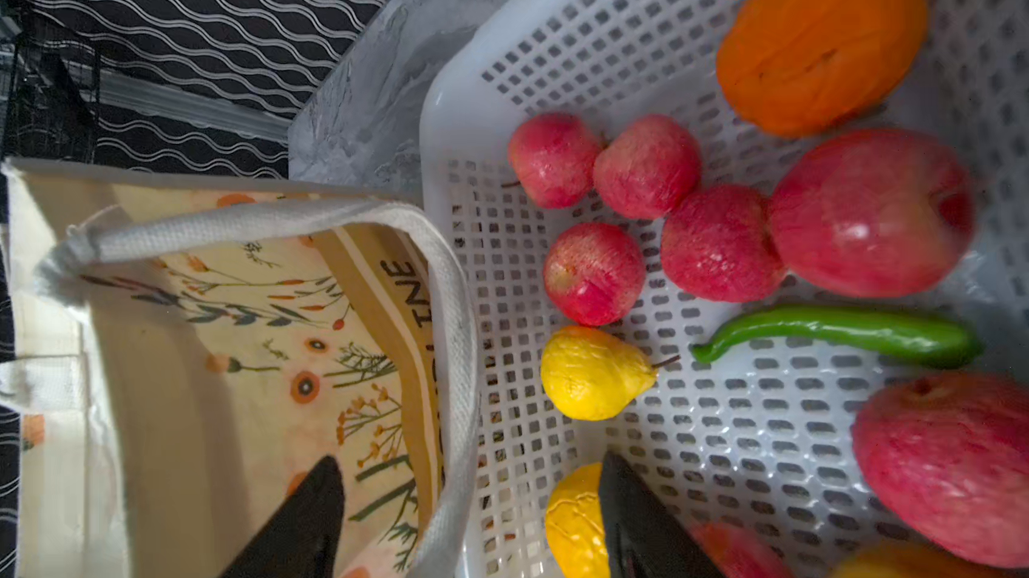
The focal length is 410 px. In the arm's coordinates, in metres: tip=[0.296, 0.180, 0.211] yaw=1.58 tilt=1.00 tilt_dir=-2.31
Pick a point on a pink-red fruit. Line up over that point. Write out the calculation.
Pink-red fruit: pixel (646, 172)
Where the gripper would land: (733, 379)
Gap right in the picture ≈ -0.016 m
Gap up in the picture ≈ 0.101 m
Picture right, in the arm's axes = (cos(yaw), sin(yaw)) = (cos(1.58), sin(1.58)) = (-0.009, 1.000)
Picture up, in the arm's axes = (-sin(yaw), cos(yaw)) = (-1.000, -0.009)
Move = gap right * picture right + gap up * picture up = -0.016 * (-0.009, 1.000) + 0.101 * (-1.000, -0.009) = (-0.101, -0.017) m
New position = tip + move = (0.296, 0.180) + (-0.101, -0.017) = (0.195, 0.163) m
Distance to move = sqrt((-0.101)^2 + (-0.017)^2) = 0.102 m
Lined up to begin with (within 0.02 m)? 0.102 >= 0.02, so no
